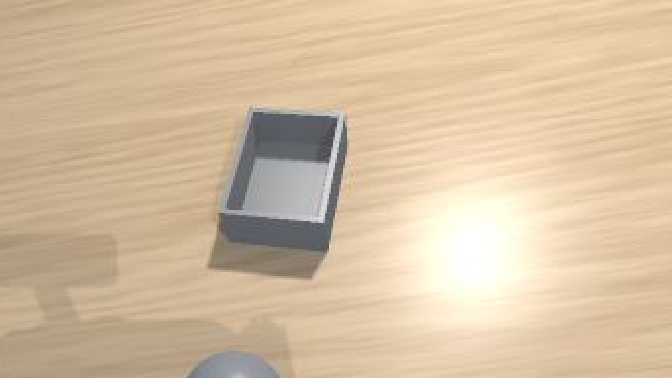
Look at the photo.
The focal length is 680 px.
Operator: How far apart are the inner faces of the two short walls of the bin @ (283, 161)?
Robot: 7.9 cm
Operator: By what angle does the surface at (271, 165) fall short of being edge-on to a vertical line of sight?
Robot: 90°
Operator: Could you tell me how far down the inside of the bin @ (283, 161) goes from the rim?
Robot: 3.1 cm
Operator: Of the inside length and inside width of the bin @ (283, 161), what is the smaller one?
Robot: 5.8 cm
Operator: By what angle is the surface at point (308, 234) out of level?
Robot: 90°
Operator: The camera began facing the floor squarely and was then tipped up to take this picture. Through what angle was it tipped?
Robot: 36°
